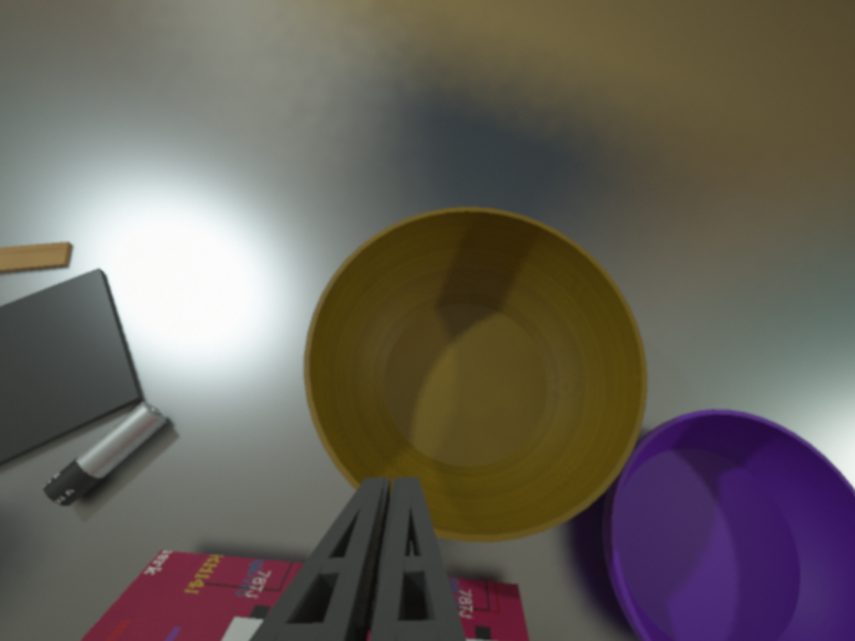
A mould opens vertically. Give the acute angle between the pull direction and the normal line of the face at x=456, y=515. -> ~67 degrees
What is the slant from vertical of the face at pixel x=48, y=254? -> ~90 degrees
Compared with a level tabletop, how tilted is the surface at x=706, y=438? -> ~58 degrees
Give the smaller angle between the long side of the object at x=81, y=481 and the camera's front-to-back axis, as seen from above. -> ~41 degrees
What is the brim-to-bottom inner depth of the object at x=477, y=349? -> ~5 cm
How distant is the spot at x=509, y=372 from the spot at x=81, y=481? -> ~20 cm
